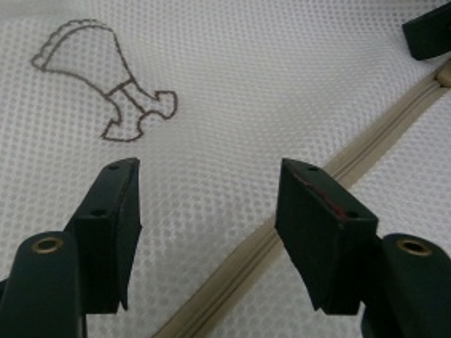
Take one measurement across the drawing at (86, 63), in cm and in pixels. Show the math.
Real span ≈ 6.2 cm
Edges: (55, 32), (142, 119)
Apparent span = √((142 − 55)² + (119 − 32)²) = 123 px
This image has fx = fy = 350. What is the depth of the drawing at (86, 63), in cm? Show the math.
Distance from the camera = focal length × real span ÷ apparent span = 350 × 6.2 ÷ 123 = 17.6 cm
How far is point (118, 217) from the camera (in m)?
0.077
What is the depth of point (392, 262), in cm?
6.4
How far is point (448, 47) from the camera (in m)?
0.207
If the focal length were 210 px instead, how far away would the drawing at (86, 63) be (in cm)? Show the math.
Distance from the camera = focal length × real span ÷ apparent span = 210 × 6.2 ÷ 123 = 10.6 cm
